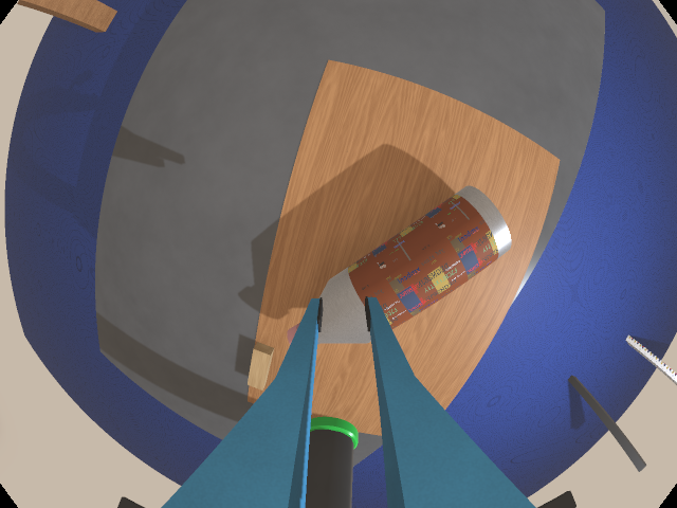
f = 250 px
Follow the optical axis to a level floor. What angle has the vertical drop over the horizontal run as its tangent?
Approximately 75 deg.
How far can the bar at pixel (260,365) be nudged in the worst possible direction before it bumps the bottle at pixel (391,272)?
Approximately 0.054 m.
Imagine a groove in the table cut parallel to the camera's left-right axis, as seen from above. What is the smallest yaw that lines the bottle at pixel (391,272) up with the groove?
Approximately 36 deg.
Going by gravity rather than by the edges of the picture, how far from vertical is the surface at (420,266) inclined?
Approximately 68 deg.
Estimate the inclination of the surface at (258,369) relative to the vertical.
Approximately 90 deg.
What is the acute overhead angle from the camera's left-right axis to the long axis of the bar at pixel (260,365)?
Approximately 72 deg.
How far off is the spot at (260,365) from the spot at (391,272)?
Approximately 0.205 m.
